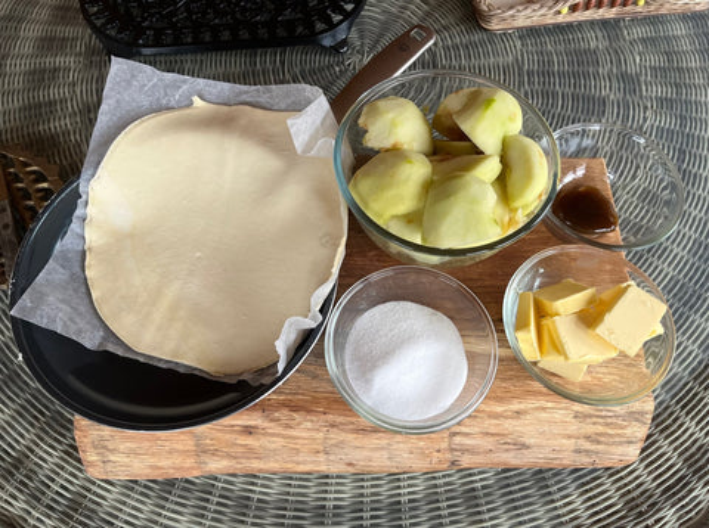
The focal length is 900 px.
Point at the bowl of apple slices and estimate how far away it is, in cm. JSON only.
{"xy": [446, 167], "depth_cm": 71.1}
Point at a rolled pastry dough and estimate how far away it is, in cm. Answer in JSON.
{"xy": [209, 235], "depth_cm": 77.7}
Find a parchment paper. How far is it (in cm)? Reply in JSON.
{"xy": [121, 111], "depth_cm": 80.3}
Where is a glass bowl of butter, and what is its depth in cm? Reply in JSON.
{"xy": [588, 325], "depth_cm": 73.9}
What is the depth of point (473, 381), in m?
0.760
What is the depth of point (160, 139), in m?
0.798
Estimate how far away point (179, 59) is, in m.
0.980
